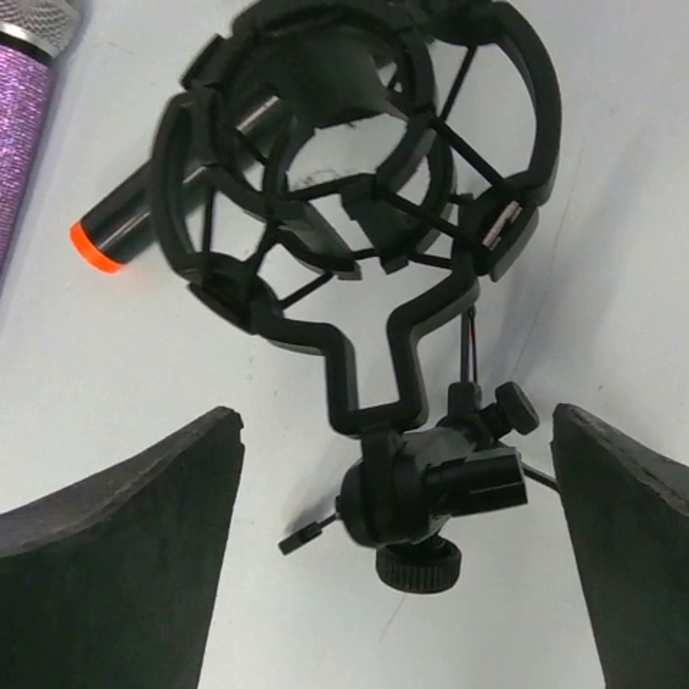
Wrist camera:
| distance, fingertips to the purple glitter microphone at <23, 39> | 13.0 inches |
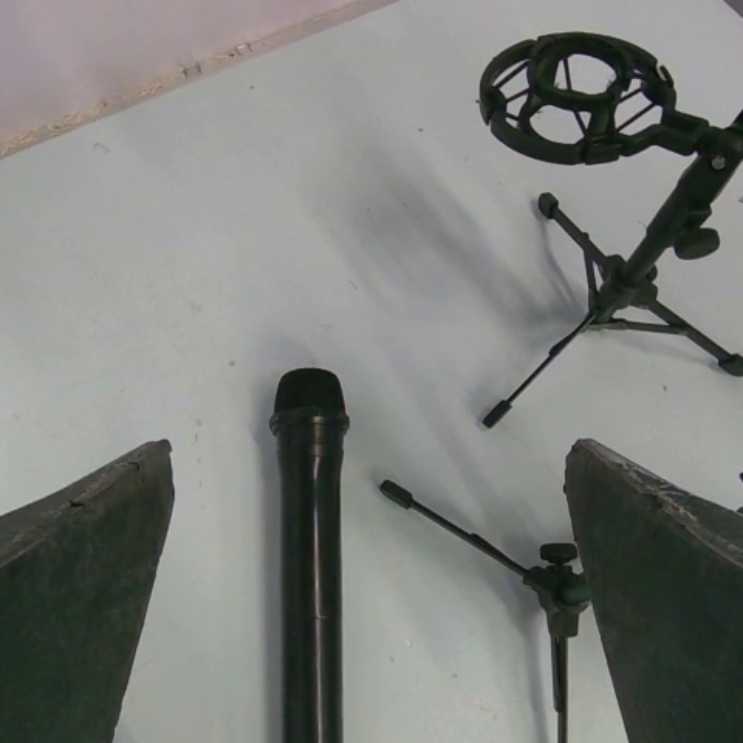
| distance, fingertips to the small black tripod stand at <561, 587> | 10.7 inches |
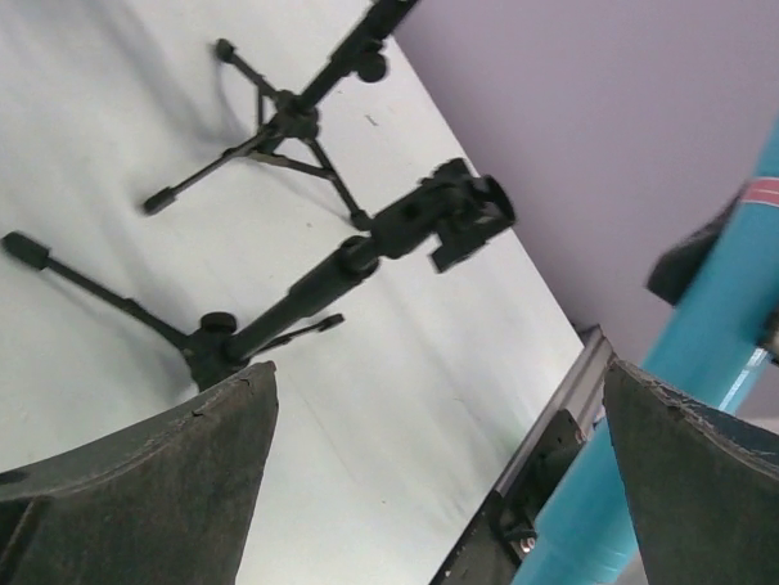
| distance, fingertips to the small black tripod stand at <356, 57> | 11.2 inches |
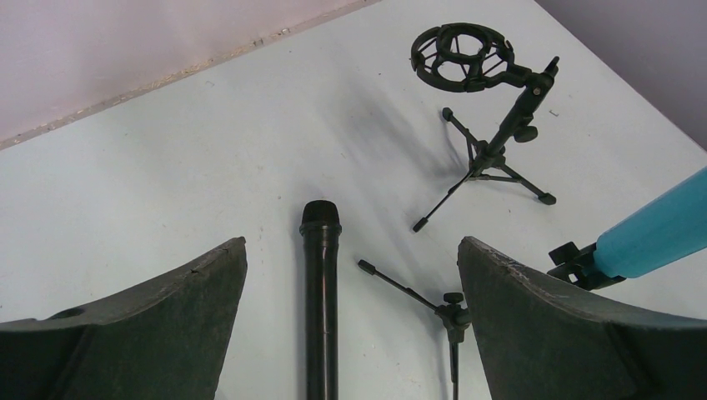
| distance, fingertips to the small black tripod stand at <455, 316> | 10.8 inches |
